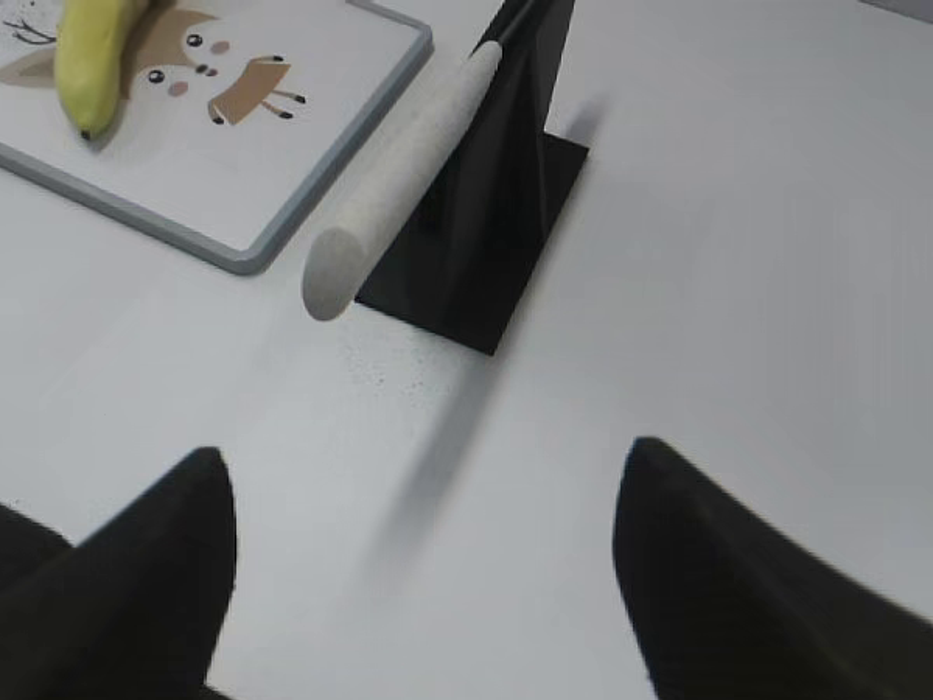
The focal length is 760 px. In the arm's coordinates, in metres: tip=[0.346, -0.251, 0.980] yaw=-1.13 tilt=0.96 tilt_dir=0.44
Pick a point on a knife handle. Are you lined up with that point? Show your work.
Knife handle: pixel (397, 164)
Spot straight below the gripper: (418, 685)
Error right in the image ≈ -0.008 m
Error up in the image ≈ 0.138 m
Image right, in the arm's axes = (cos(yaw), sin(yaw)) = (cos(-1.13), sin(-1.13)) = (0.427, -0.904)
Image up, in the arm's axes = (-sin(yaw), cos(yaw)) = (0.904, 0.427)
Move = error right × image right + error up × image up = -0.008 × (0.427, -0.904) + 0.138 × (0.904, 0.427) = (0.121, 0.066) m
Target = tip + move = (0.346, -0.251) + (0.121, 0.066) = (0.467, -0.185) m
Distance to move = √(0.121² + 0.066²) = 0.138 m
Lined up (within 0.02 m)? 0.138 ≥ 0.02, so no
